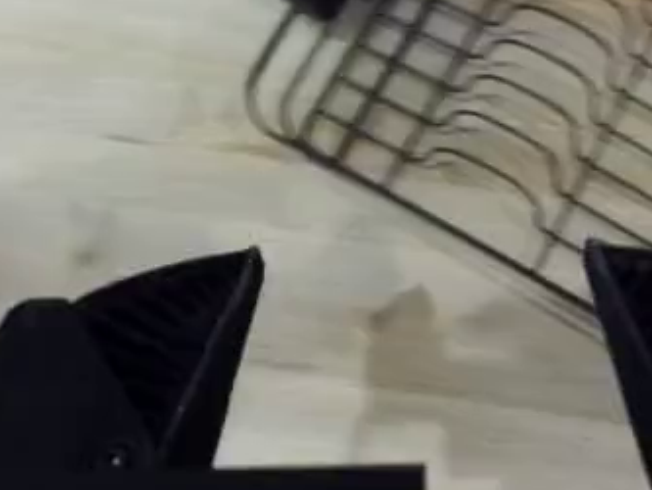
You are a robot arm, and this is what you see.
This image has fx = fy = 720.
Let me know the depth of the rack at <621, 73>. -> 0.47 m.
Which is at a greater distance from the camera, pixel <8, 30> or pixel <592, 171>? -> Pixel <8, 30>.
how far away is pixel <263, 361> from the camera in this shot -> 0.47 m.
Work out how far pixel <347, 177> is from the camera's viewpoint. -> 0.48 m.
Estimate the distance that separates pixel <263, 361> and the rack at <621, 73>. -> 0.31 m.
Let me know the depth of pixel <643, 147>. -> 0.46 m.
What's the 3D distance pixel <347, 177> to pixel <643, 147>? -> 0.20 m.
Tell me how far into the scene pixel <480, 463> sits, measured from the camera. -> 0.44 m.
